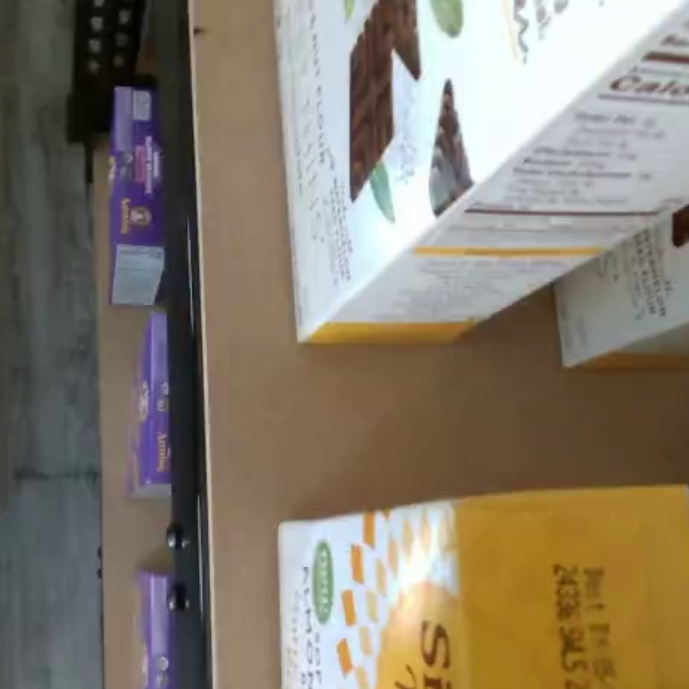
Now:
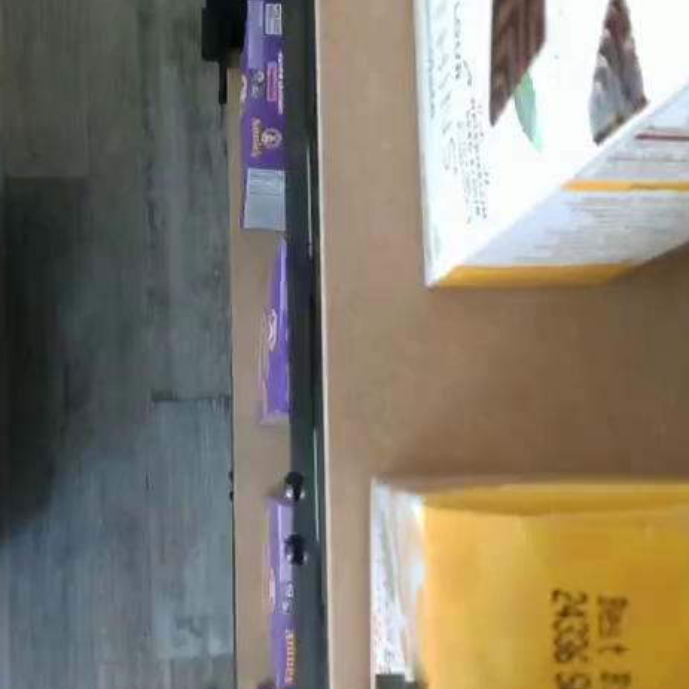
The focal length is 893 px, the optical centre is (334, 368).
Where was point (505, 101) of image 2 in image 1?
[362, 183]
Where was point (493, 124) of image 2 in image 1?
[353, 200]
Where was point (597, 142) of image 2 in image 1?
[436, 215]
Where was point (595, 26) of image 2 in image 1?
[432, 124]
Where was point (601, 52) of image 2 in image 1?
[437, 145]
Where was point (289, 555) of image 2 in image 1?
[170, 606]
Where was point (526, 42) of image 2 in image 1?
[378, 135]
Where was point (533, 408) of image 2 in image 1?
[396, 450]
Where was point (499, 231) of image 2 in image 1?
[361, 291]
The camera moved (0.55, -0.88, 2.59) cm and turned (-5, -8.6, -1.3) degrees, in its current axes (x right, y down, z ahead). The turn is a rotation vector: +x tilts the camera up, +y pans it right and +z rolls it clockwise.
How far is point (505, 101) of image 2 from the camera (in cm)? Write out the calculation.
In image 1: (362, 183)
Lens distortion: small
With the camera's turn undone = (362, 183) rotated by (5, 8.6, 1.3) degrees = (505, 98)
Shift in y = 98 - 101 = -3 px, too small to triangulate
Depth ≈ 18.0 cm
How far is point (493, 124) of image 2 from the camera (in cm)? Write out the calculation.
In image 1: (353, 200)
Lens distortion: small
With the camera's turn undone = (353, 200) rotated by (5, 8.6, 1.3) degrees = (495, 116)
Shift in y = 116 - 124 = -8 px, too small to triangulate
Depth ≈ 18.8 cm
